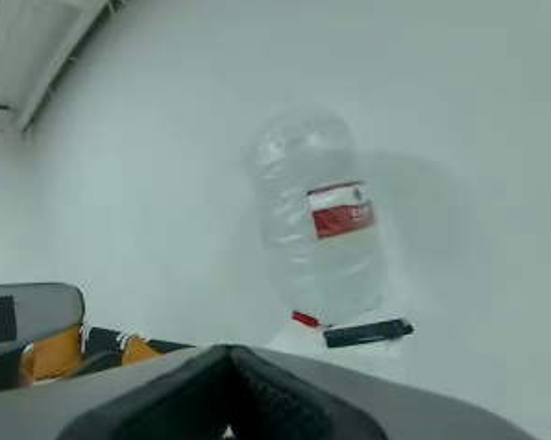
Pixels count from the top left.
Operator: Estimate depth: the spot at (198, 172).
Robot: roughly 1091 mm
Operator: Which one is less deep in the scene, the spot at (122, 182) or the spot at (171, 189)?
Robot: the spot at (171, 189)
Operator: How far away does the spot at (211, 263) sit from the point where this was shot?
Robot: roughly 1092 mm
Operator: From the camera, how far is the spot at (379, 85)?
Robot: roughly 732 mm
Operator: Which sits closer to the camera, the spot at (198, 268) or the spot at (361, 108), in this frame?
Robot: the spot at (361, 108)
Operator: Give me the direct distance from the spot at (211, 263) to the spot at (198, 172).
Robot: roughly 373 mm
